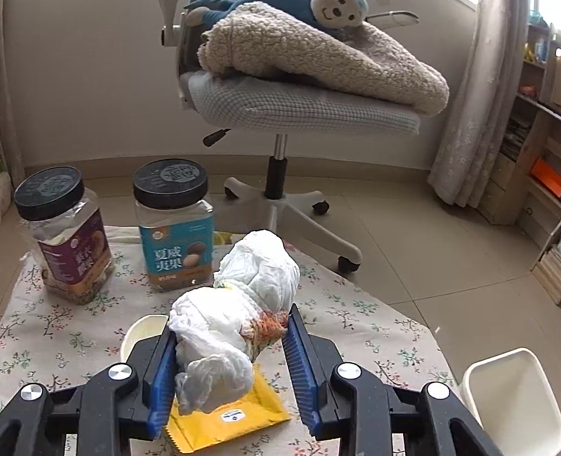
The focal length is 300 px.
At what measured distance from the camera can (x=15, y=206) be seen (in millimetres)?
881

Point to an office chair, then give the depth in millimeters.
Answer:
[290,105], 424 millimeters

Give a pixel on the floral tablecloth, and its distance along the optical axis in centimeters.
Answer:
[44, 338], 28.2 centimeters

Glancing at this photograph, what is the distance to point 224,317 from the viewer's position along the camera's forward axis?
9.1cm

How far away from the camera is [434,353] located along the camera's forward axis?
37.5 cm

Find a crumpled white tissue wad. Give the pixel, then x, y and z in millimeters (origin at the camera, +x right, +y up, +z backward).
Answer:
(241, 308), at (-12, -26, -96)

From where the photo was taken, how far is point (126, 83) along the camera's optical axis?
0.953 metres

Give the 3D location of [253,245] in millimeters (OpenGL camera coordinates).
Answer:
(-11, -7, -123)

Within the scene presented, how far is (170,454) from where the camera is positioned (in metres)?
0.222

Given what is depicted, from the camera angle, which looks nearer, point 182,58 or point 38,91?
point 182,58

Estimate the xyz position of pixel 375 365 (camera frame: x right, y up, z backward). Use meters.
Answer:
(0.127, -0.173, -0.351)

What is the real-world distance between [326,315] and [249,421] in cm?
18.5

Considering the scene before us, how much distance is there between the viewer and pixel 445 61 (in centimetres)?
118.9

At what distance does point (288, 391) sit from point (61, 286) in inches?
12.51

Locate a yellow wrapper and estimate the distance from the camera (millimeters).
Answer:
(229, 422), 241 millimeters

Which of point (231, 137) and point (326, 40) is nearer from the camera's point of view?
point (326, 40)

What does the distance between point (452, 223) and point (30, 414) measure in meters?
1.526

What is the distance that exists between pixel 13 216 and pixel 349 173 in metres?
1.485

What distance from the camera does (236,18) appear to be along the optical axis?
1.285 feet

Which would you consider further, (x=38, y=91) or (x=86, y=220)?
(x=38, y=91)

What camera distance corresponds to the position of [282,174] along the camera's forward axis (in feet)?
2.652
